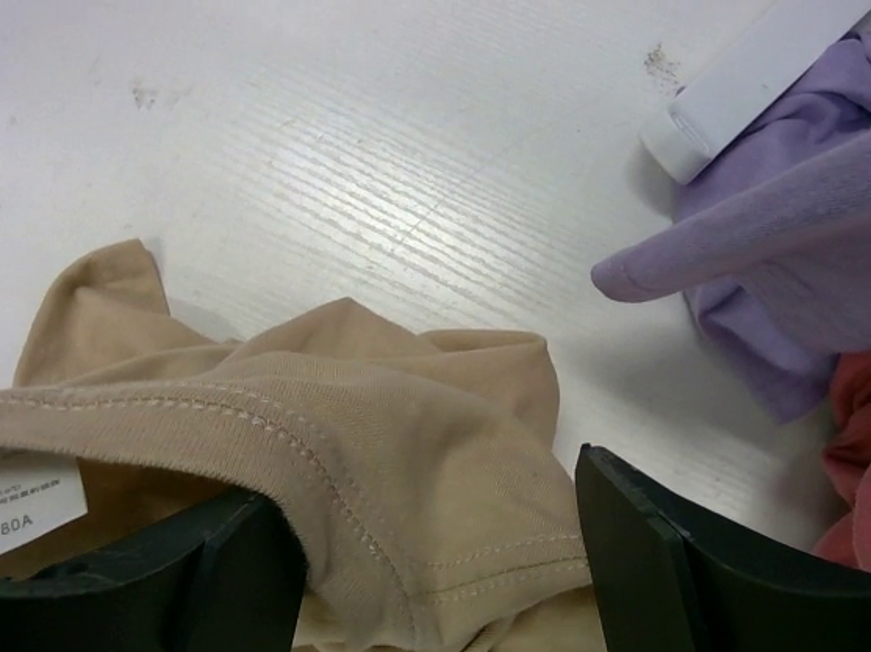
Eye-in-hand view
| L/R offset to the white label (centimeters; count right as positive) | -7.4 |
